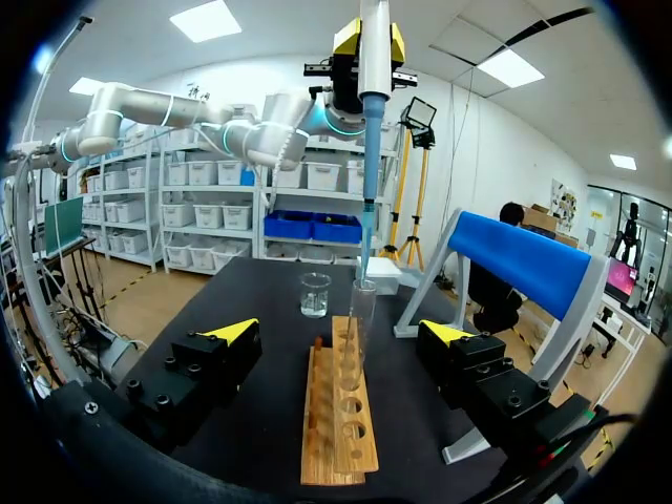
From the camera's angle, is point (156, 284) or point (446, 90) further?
point (446, 90)

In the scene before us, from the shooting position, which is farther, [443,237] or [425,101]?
[425,101]

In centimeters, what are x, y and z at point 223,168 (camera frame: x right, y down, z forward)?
(-108.4, -71.7, 175.1)

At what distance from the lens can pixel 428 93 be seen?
2.06 meters

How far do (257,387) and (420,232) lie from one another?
2517 millimetres

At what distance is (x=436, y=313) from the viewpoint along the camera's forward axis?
511mm

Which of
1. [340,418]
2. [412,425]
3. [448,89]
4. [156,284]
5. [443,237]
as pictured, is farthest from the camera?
[448,89]

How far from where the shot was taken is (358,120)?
31.0cm

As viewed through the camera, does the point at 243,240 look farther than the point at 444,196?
No

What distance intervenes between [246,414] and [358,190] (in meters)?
1.80

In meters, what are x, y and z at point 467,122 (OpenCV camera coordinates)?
(1.625, -1.587, 2.171)

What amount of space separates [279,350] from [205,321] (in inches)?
6.91

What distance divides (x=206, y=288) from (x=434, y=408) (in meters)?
0.57

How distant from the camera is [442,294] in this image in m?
0.61

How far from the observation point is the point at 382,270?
0.60 m

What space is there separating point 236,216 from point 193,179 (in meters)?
0.60

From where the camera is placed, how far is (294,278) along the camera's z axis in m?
0.64

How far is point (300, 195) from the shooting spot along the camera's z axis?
92.62 inches

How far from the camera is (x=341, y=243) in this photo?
190.0 centimetres

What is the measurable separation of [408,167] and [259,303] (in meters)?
2.28

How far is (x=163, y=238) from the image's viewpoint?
1.81 metres

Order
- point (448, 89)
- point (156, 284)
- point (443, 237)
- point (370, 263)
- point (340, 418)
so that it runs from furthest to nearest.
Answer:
point (448, 89)
point (156, 284)
point (370, 263)
point (443, 237)
point (340, 418)

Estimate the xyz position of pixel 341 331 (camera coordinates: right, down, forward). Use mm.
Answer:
(1, 121, 299)
